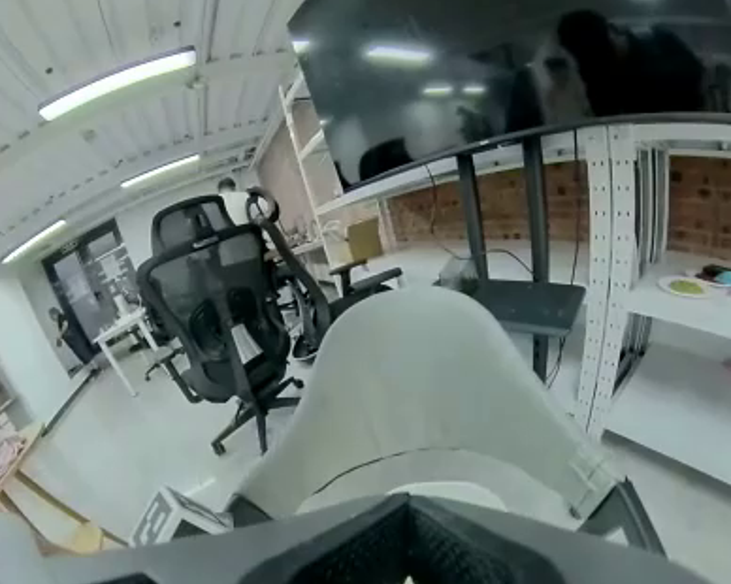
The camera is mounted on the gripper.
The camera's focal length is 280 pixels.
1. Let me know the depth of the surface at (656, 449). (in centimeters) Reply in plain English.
From the lens, the surface at (656, 449) is about 47.8 centimeters away.
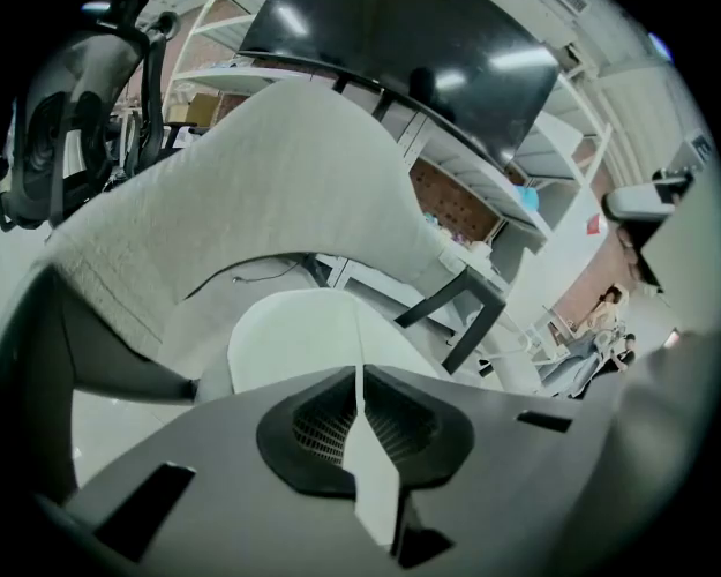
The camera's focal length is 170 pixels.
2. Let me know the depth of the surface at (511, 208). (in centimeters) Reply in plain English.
From the lens, the surface at (511, 208) is about 88.8 centimeters away.
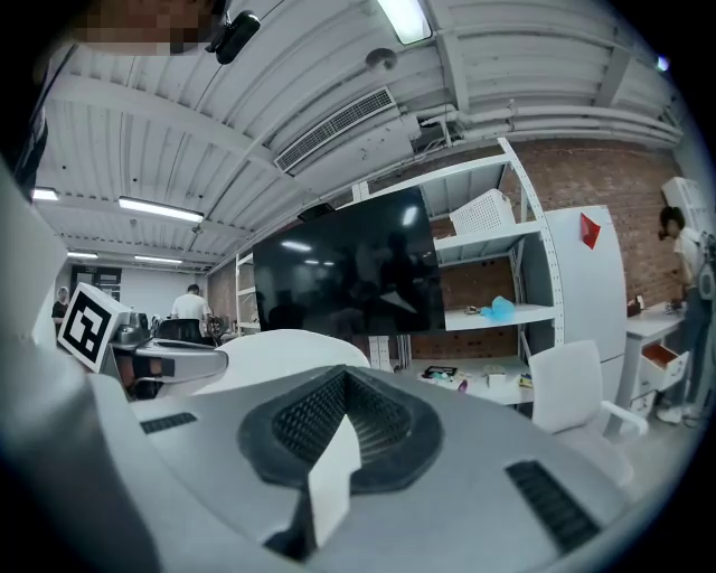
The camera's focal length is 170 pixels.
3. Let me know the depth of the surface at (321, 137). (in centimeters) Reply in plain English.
From the lens, the surface at (321, 137) is about 117.2 centimeters away.
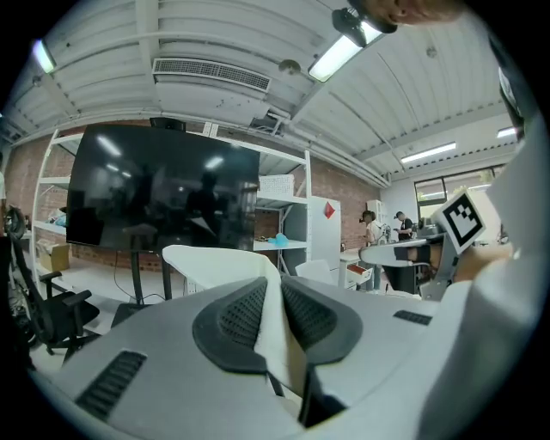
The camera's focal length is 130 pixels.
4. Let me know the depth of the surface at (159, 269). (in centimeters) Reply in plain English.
From the lens, the surface at (159, 269) is about 109.7 centimeters away.
